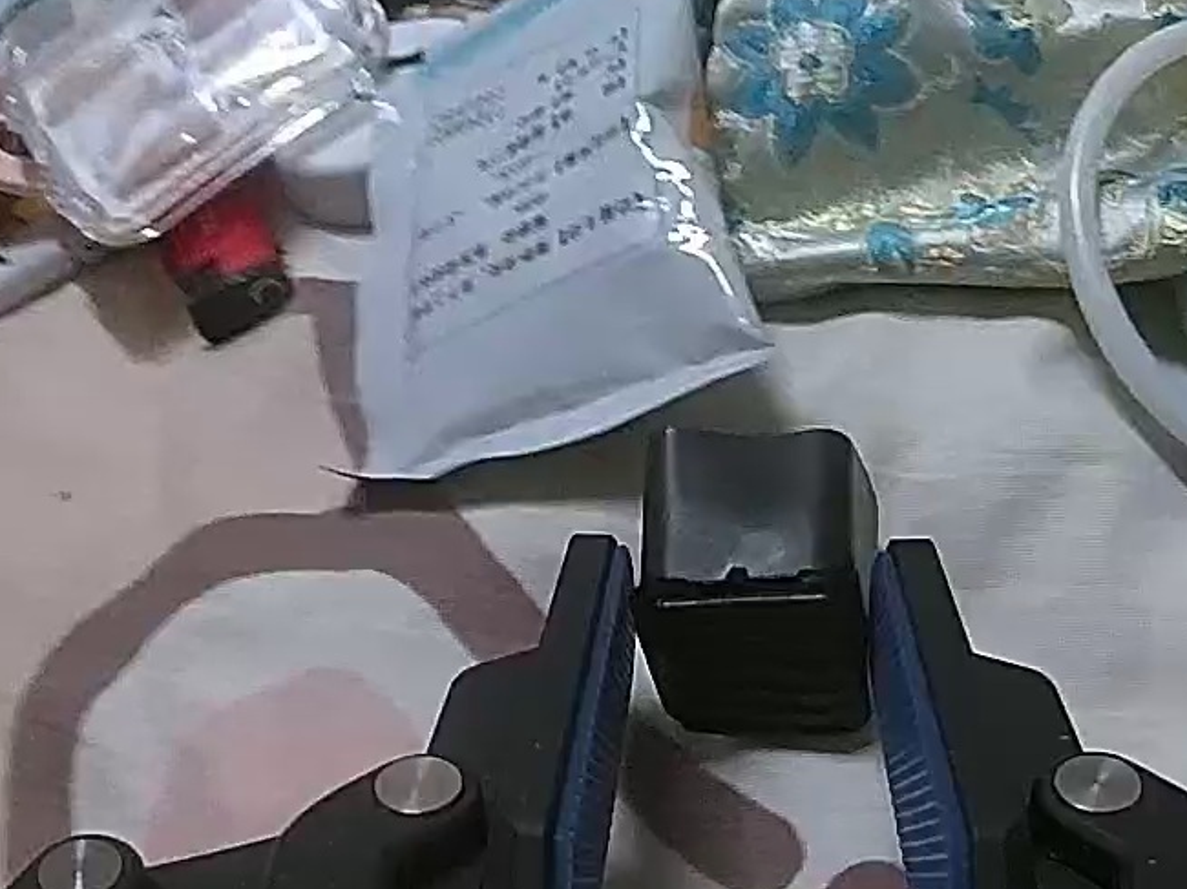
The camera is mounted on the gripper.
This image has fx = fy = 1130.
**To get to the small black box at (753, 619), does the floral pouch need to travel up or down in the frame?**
down

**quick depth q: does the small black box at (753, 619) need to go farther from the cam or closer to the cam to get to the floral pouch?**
farther

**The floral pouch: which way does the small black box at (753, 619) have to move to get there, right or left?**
right

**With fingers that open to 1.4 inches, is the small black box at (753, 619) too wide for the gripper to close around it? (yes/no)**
no

